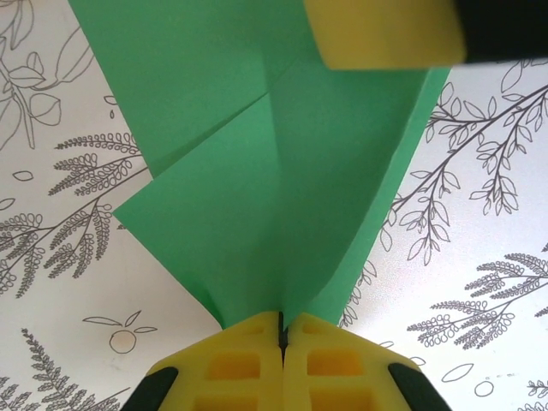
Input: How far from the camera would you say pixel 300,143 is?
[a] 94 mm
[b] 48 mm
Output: a
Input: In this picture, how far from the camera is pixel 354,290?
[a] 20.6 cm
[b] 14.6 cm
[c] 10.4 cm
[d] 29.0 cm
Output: c
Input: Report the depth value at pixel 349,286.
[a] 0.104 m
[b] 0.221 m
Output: a
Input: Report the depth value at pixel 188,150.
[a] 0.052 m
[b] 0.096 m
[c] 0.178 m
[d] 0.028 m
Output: b
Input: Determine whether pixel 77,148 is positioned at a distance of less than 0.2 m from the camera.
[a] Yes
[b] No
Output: a
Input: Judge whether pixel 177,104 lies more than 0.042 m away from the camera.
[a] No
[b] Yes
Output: b
